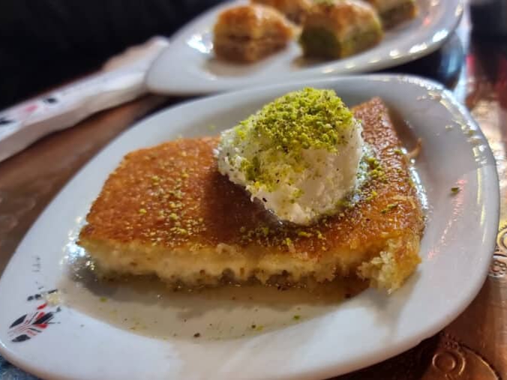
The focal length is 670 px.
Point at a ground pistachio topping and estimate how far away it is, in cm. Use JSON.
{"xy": [293, 131], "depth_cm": 23.0}
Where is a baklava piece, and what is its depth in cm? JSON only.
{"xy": [250, 33], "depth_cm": 37.9}
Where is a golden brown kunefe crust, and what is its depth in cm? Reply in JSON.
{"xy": [229, 215], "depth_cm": 23.6}
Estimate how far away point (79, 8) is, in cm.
46.8
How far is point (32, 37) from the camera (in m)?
0.452
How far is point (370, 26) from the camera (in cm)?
37.3
